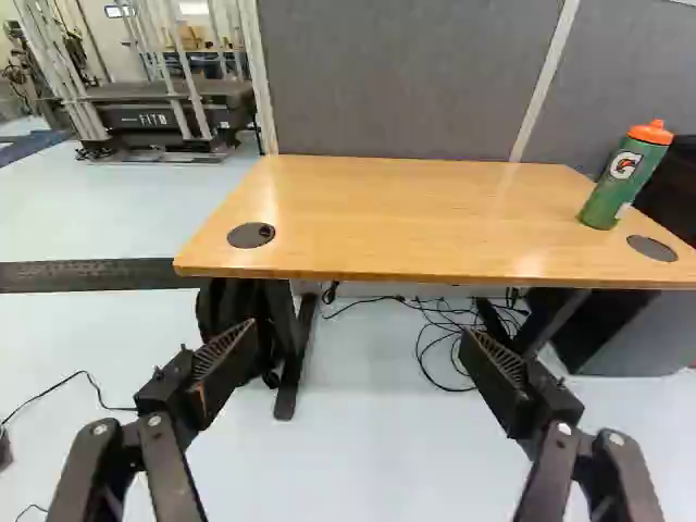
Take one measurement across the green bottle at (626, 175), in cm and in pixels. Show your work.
True size ≈ 7.6 cm
Edge pixels: (608, 163), (642, 185)
Size in the image = √((642 - 608)² + (185 - 163)²) = 40 px
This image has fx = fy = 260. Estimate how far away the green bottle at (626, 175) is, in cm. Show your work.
Distance from the camera = focal length · true size / size in the image = 260 · 7.6 / 40 = 49.4 cm
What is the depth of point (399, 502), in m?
0.749
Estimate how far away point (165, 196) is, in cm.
220.5
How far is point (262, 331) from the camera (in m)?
0.977
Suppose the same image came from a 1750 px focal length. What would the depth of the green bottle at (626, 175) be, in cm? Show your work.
Distance from the camera = focal length · true size / size in the image = 1750 · 7.6 / 40 = 332.5 cm
